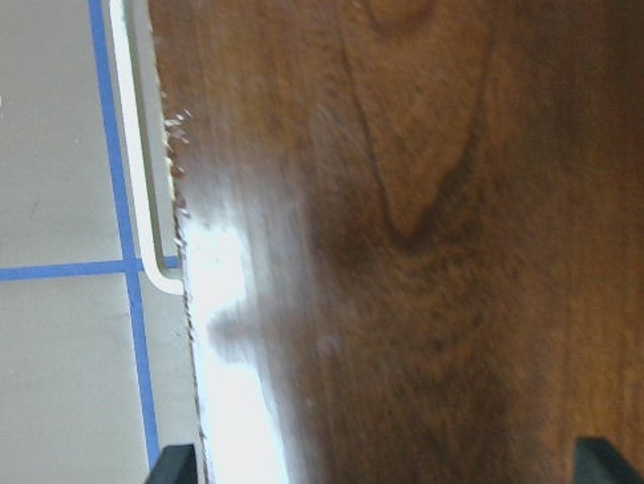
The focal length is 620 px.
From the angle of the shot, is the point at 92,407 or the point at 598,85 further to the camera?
the point at 92,407

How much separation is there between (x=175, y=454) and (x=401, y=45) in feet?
0.616

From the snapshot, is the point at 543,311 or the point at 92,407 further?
the point at 92,407

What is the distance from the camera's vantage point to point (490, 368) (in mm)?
279

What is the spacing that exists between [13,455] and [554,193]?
47.7 cm

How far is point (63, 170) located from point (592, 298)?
389 mm

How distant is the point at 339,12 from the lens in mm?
256

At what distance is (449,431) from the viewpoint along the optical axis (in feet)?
0.932

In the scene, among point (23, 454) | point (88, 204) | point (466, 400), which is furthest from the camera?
point (23, 454)

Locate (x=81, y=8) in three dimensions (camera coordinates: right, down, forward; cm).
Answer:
(-17.9, -17.4, 46.0)

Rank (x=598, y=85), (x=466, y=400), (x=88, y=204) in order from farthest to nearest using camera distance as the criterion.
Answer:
1. (x=88, y=204)
2. (x=466, y=400)
3. (x=598, y=85)

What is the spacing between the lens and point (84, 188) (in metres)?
0.479

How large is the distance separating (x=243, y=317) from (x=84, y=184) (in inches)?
10.28

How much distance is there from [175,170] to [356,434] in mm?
145

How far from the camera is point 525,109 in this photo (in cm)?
26.0

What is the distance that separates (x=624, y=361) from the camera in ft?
0.905

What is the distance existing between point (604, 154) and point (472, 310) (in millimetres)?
88

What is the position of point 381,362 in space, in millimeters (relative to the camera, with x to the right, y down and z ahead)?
(27, 55, 280)

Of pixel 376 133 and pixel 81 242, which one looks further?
pixel 81 242

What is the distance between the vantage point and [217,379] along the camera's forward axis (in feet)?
0.931

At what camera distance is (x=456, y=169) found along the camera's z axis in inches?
10.44

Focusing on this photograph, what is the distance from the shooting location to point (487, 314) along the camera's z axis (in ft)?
0.902

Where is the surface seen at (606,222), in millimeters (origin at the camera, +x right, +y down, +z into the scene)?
(124, -8, 266)
